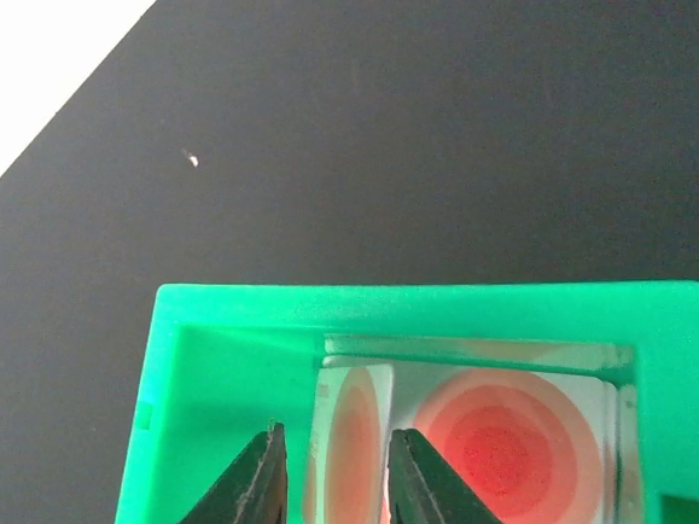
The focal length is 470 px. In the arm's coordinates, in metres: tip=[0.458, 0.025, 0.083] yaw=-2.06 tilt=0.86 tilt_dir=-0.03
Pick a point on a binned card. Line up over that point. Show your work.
Binned card: pixel (350, 423)
Going straight down, the gripper lands at: (439, 446)
Error right in the image ≈ -0.024 m
Error up in the image ≈ 0.007 m
Image right, in the arm's axes = (cos(yaw), sin(yaw)) = (cos(-2.06), sin(-2.06)) = (-0.470, -0.883)
Image up, in the arm's axes = (-sin(yaw), cos(yaw)) = (0.883, -0.470)
Move = error right * image right + error up * image up = -0.024 * (-0.470, -0.883) + 0.007 * (0.883, -0.470) = (0.017, 0.018) m
Goal = tip + move = (0.458, 0.025) + (0.017, 0.018) = (0.475, 0.043) m
Distance to move = sqrt(0.017^2 + 0.018^2) = 0.025 m
Lined up before the move (within 0.02 m)? 0.025 >= 0.02, so no
